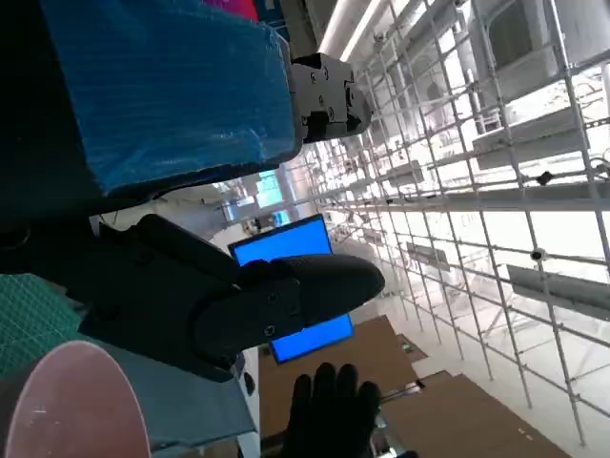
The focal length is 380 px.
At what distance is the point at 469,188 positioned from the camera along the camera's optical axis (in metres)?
3.78

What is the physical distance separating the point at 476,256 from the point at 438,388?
1.47 metres

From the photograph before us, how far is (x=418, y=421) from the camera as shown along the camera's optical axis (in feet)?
10.41

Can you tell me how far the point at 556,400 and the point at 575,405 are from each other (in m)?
0.23

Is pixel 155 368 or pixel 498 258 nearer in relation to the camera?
pixel 155 368

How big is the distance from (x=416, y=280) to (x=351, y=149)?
2.18 meters

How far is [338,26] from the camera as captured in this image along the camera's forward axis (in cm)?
471.9

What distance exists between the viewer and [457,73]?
3445 millimetres

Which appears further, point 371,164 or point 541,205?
point 371,164

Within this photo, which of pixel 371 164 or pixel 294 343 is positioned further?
pixel 371 164

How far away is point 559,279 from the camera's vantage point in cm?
306.6

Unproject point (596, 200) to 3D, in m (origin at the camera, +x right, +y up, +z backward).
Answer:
(1.894, 0.198, -2.396)

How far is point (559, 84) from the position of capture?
251.7 cm

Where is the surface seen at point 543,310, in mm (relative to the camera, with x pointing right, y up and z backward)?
(2173, -717, -3354)

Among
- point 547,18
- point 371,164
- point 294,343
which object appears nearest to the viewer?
point 294,343

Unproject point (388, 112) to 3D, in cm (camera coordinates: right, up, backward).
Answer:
(109.8, 154.8, -484.4)

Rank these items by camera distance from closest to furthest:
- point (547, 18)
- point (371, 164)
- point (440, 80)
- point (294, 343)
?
point (294, 343) < point (547, 18) < point (440, 80) < point (371, 164)

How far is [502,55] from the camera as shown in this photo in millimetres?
2875

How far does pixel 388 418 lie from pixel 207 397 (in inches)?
105.21

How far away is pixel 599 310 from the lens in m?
2.77

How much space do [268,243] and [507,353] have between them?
362.5 cm

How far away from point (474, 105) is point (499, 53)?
0.53 meters

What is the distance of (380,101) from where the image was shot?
4962 mm
